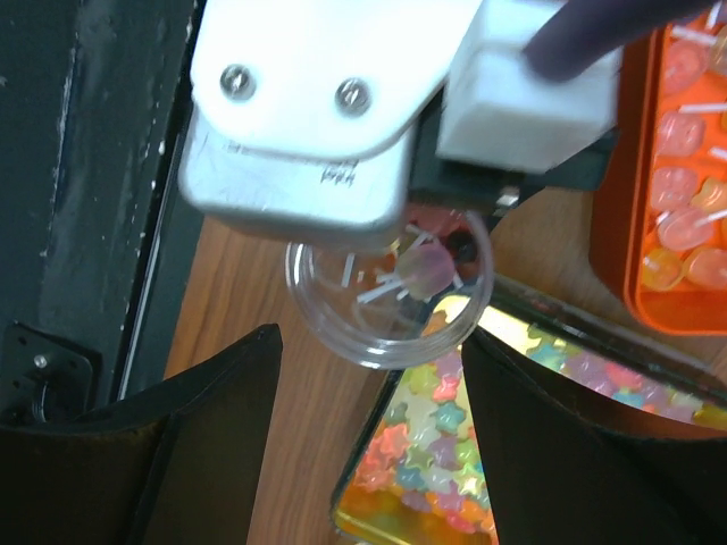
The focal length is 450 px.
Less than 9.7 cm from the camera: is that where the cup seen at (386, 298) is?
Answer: no
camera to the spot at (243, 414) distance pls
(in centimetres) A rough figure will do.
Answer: Depth: 11 cm.
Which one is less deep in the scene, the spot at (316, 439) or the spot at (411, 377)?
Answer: Closer: the spot at (411, 377)
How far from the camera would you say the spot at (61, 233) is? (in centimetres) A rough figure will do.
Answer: Close to 29 cm.
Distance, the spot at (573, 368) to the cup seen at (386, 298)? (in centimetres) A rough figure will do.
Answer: roughly 13 cm
